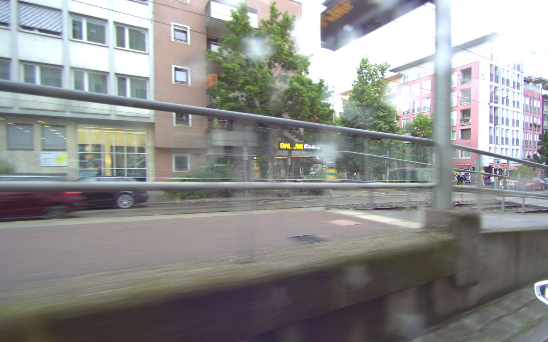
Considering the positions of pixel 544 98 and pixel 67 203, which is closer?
pixel 67 203

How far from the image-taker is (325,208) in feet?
13.8

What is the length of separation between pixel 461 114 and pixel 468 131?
417 cm

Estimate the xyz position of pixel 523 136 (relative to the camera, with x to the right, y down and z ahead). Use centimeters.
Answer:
(4347, -615, 4928)

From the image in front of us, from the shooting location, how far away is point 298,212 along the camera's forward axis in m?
3.84

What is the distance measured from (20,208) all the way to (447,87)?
35.4 feet

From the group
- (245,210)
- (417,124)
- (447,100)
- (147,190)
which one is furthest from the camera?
(147,190)

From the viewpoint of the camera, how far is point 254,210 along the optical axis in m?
3.85

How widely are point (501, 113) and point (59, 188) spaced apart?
55.7 metres

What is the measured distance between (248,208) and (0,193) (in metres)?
8.49

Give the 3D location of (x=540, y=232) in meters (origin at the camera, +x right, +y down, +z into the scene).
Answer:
(3.61, 0.79, 3.84)

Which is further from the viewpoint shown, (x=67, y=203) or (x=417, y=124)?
(x=67, y=203)

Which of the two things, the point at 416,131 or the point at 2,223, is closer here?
the point at 416,131

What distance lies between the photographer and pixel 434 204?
2.86 metres

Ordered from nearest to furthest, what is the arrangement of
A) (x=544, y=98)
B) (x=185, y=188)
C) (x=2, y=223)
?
(x=2, y=223) → (x=185, y=188) → (x=544, y=98)

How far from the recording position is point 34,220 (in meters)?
7.64

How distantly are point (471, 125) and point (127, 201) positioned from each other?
156ft

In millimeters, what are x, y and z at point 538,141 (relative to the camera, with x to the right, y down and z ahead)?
(41874, -4901, 44869)

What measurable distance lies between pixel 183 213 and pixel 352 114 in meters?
24.5

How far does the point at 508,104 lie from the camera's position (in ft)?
147

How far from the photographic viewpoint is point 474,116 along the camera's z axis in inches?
1650

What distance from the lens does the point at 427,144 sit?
110 inches

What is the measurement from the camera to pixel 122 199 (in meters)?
12.2
